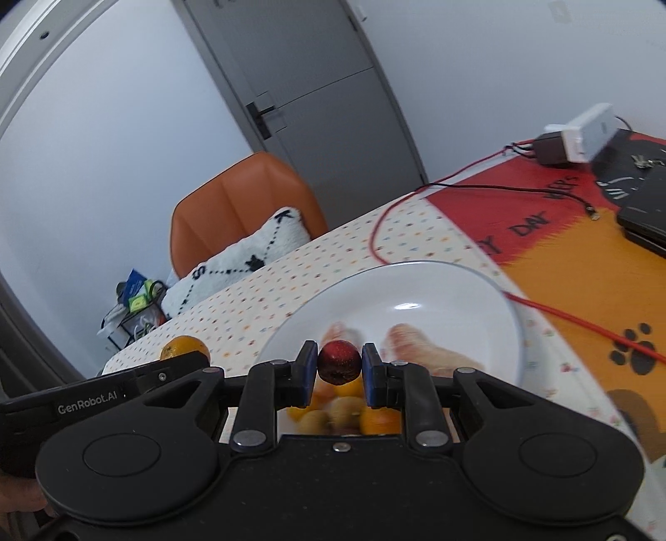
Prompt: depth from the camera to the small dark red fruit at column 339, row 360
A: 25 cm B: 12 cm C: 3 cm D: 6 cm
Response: B

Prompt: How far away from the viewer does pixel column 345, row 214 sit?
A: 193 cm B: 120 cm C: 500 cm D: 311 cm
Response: A

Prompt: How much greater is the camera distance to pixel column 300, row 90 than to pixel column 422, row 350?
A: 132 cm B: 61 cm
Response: A

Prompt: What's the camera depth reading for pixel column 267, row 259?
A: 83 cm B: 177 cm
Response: A

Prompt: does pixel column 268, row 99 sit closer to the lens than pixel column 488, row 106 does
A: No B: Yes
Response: A

